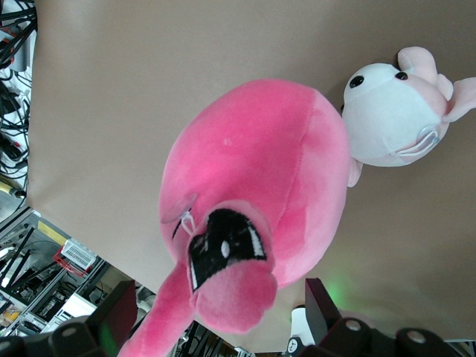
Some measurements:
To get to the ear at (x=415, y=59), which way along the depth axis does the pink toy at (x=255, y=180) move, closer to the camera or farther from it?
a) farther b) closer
a
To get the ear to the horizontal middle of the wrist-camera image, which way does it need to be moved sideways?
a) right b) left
b
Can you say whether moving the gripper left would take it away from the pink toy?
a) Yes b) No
a
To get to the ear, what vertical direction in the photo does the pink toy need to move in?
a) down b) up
b
